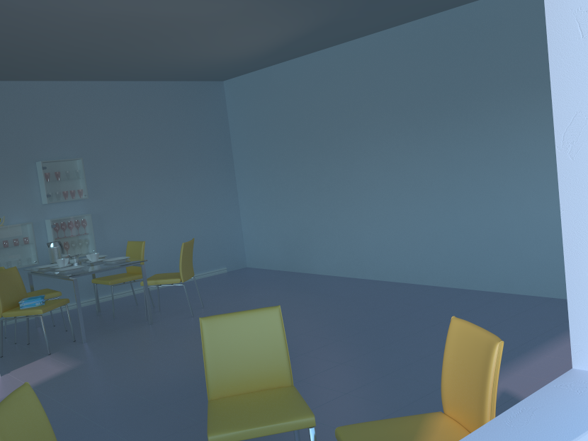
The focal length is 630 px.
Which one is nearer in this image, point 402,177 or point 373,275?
point 402,177

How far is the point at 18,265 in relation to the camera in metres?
6.47

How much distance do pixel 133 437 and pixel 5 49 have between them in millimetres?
3563

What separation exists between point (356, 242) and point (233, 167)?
8.00 feet

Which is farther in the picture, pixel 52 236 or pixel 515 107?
pixel 52 236

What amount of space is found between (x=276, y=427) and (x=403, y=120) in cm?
429

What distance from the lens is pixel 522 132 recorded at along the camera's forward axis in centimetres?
507

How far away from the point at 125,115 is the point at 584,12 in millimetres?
6633

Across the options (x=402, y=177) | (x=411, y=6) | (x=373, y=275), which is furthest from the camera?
(x=373, y=275)

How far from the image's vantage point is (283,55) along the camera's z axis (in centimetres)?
694

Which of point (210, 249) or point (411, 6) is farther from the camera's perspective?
point (210, 249)

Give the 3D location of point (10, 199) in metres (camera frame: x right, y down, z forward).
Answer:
(-2.94, -0.22, 6.58)

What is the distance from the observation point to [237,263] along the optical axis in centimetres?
843

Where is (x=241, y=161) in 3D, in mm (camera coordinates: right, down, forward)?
(-681, -779, 8247)

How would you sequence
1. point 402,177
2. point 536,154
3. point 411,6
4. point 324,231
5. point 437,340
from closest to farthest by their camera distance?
point 437,340, point 536,154, point 411,6, point 402,177, point 324,231

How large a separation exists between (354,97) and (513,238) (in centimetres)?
227

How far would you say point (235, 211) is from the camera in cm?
842

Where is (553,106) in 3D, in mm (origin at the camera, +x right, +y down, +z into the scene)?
(604, -265, 1456)

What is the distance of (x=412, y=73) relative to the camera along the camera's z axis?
592 cm

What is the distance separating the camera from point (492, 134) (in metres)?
5.28

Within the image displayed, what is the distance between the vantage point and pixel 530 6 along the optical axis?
16.4 ft

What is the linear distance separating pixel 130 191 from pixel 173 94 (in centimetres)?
135

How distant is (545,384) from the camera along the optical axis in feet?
10.7
